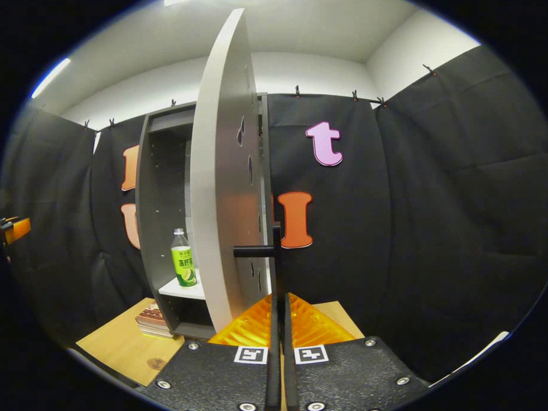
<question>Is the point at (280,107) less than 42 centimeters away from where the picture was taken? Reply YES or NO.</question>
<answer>NO</answer>
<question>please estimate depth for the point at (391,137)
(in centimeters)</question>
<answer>Estimated at 92.2 centimeters.</answer>
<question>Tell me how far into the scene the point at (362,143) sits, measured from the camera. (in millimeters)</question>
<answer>Maybe 958 millimeters.</answer>
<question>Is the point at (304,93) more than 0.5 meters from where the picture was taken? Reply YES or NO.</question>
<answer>YES</answer>
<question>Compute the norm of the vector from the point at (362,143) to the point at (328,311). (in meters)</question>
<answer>That's roughly 1.032 meters.</answer>
